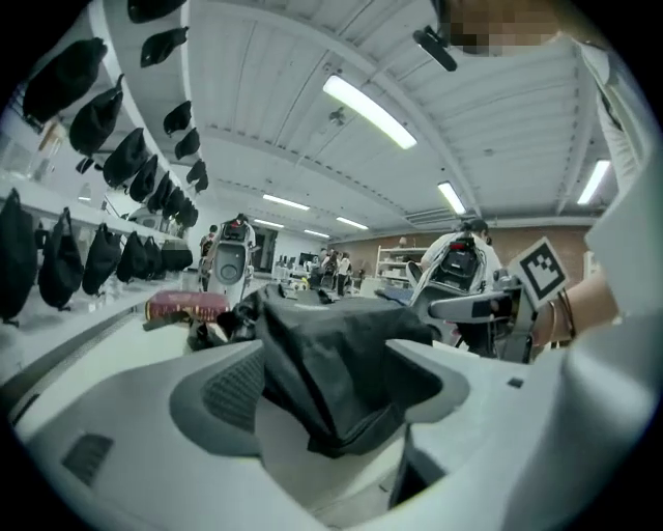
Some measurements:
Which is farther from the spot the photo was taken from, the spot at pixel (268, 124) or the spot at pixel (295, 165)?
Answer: spot at pixel (295, 165)
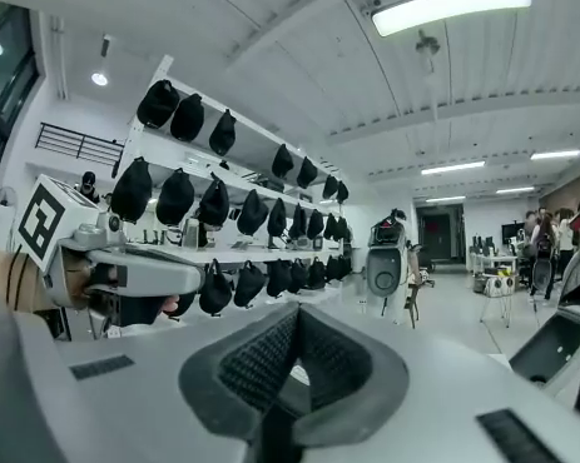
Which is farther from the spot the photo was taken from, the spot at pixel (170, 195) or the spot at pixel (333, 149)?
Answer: spot at pixel (333, 149)
